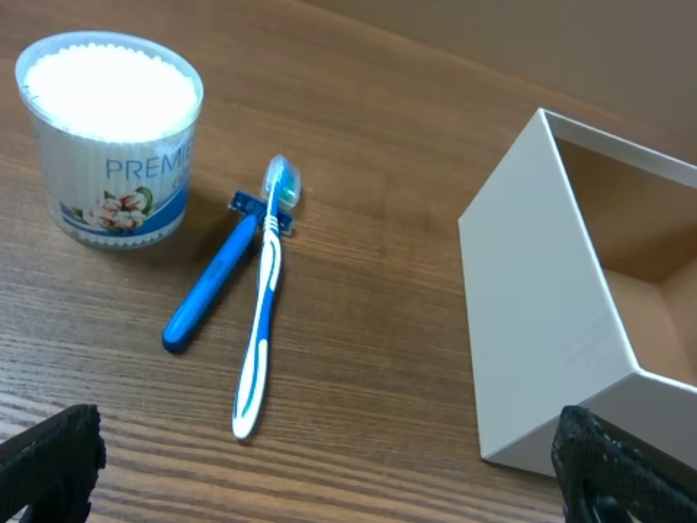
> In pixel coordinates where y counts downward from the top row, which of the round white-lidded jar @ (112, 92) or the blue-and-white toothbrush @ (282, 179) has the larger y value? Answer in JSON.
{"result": "the blue-and-white toothbrush"}
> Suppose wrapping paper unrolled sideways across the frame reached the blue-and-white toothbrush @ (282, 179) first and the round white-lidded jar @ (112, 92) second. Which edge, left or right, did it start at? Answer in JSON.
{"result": "right"}
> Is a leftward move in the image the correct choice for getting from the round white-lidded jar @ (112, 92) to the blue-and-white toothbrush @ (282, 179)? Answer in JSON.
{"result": "no"}
